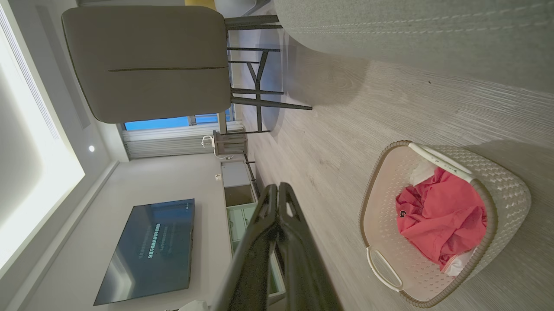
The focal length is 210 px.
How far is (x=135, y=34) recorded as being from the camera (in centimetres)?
72.7

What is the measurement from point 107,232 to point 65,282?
0.583 metres

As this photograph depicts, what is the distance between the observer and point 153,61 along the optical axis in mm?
775

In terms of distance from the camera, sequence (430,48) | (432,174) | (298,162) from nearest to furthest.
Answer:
(430,48)
(432,174)
(298,162)

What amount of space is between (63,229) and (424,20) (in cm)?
349.3

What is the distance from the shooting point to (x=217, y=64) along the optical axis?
35.17 inches

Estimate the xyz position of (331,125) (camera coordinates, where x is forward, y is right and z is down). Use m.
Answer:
(0.926, 0.242, -0.122)

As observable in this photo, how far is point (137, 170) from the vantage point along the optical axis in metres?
3.396

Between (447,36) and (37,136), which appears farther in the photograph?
(37,136)

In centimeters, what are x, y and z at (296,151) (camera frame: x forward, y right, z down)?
(138.8, 13.4, -1.0)

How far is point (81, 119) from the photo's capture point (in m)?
2.992

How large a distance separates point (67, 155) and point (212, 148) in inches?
77.06

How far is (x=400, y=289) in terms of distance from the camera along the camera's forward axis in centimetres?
42.2

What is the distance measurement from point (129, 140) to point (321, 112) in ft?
12.128

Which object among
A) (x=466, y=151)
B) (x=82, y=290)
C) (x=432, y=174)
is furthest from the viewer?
(x=82, y=290)

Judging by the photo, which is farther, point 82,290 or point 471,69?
point 82,290

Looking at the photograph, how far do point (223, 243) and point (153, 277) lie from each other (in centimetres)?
66.4

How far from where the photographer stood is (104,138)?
11.272 ft

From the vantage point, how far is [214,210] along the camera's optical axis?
2.640m

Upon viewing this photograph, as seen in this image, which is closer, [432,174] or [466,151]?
[466,151]

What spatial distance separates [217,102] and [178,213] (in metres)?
1.967

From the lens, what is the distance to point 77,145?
9.450ft

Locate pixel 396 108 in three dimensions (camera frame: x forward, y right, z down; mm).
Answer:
(579, 330, -124)
